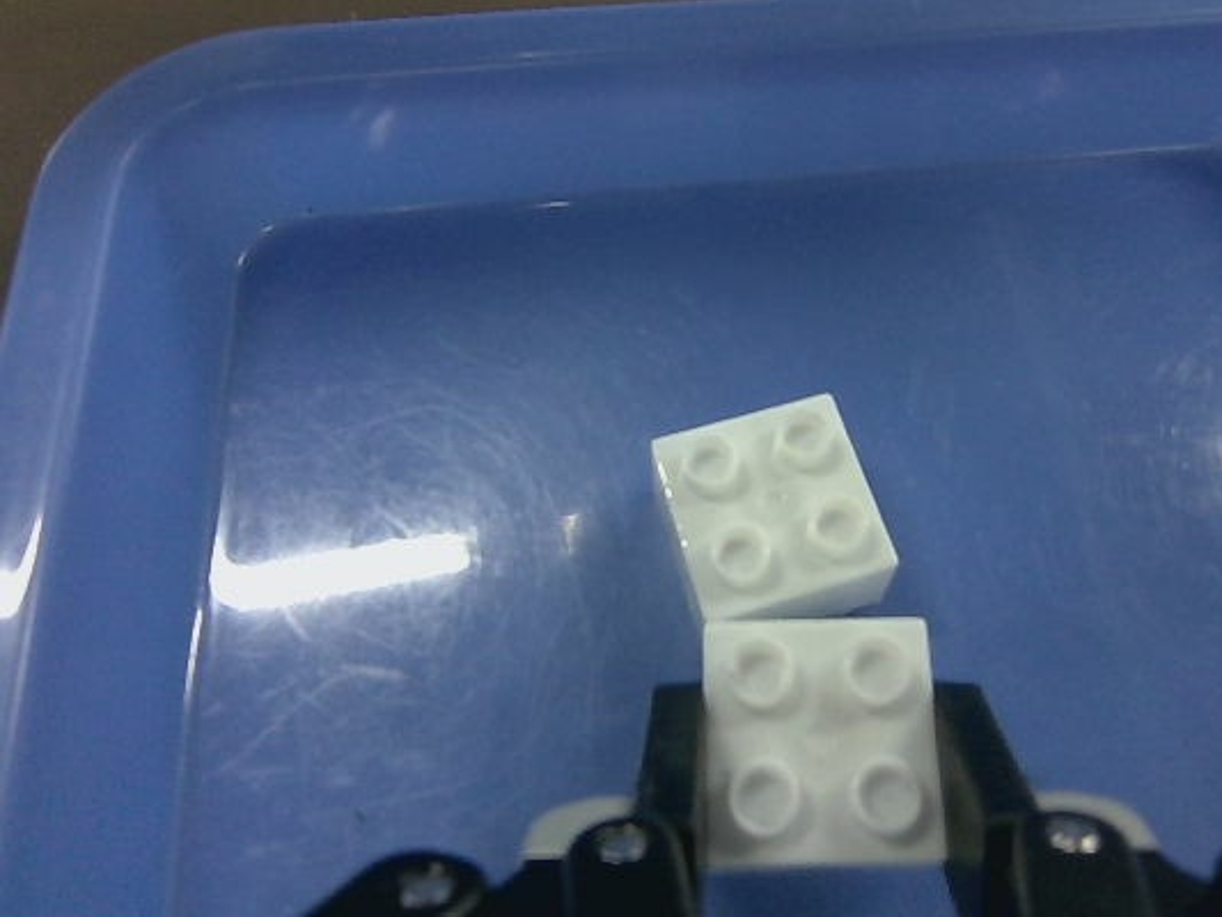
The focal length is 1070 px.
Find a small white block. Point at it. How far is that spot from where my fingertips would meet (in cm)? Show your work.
Where the fingertips would meet: pixel (816, 750), depth: about 16.0 cm
Small white block: pixel (771, 505), depth: about 17.0 cm
Forward = object depth - fingertip depth = 17.0 - 16.0 = 1.0 cm
Right of the fingertips: about -0.7 cm
Down from the fingertips: about -3.6 cm
Distance = sqrt(forward^2 + right^2 + down^2) = sqrt(1.0^2 + (-0.7)^2 + (-3.6)^2) = 3.8 cm
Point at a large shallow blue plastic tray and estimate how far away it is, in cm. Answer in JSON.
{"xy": [370, 299], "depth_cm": 21.0}
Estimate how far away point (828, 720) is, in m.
0.145
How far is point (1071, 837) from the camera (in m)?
0.111
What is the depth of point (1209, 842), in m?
0.166
